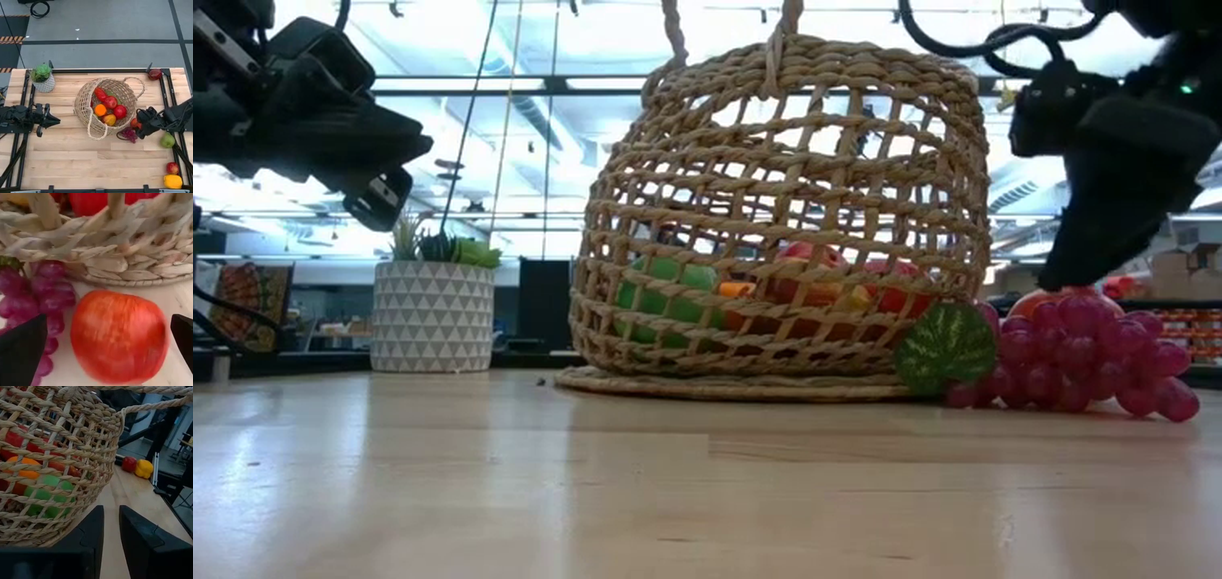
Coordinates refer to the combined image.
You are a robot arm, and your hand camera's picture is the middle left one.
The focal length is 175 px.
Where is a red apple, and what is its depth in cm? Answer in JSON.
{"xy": [118, 334], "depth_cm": 10.4}
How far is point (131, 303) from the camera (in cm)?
11.1
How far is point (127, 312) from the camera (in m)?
0.107
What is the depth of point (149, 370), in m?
0.108
